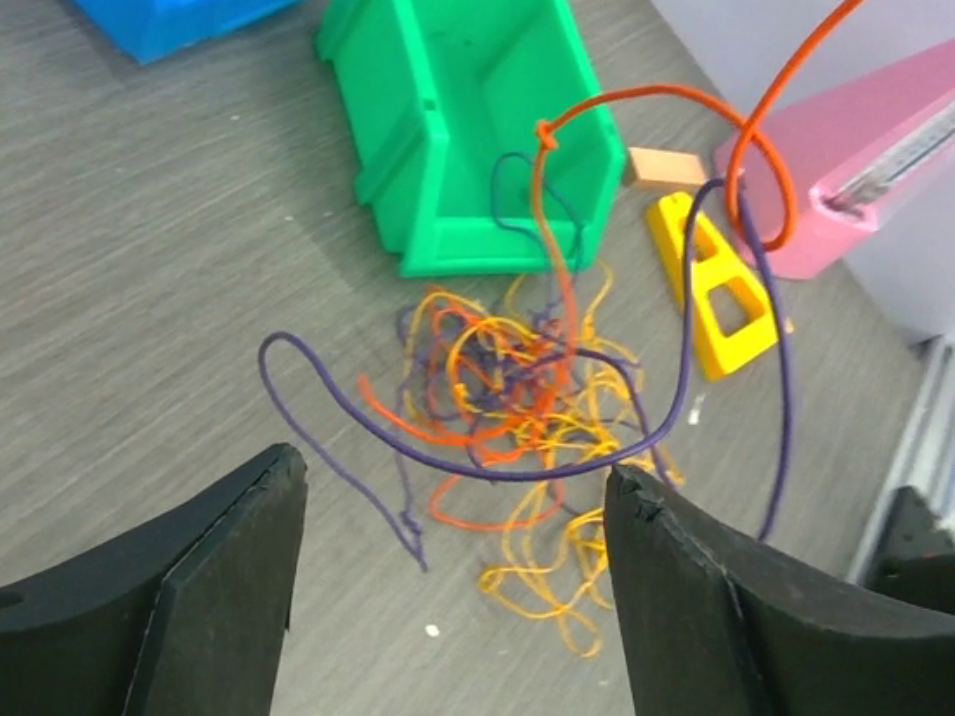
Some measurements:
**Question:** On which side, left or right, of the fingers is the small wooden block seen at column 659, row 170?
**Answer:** Right.

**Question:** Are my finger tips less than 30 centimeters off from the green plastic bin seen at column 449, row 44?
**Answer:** No.

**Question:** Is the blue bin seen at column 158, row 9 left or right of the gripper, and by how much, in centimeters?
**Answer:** 12.2 centimeters to the left.

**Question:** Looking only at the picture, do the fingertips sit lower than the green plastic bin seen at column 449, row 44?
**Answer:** Yes.

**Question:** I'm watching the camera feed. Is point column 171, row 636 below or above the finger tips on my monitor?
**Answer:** Below.

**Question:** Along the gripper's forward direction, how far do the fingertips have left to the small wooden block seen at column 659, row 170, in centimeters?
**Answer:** About 37.0 centimeters.

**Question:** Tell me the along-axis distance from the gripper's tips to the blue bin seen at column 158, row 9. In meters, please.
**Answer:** About 0.231 meters.

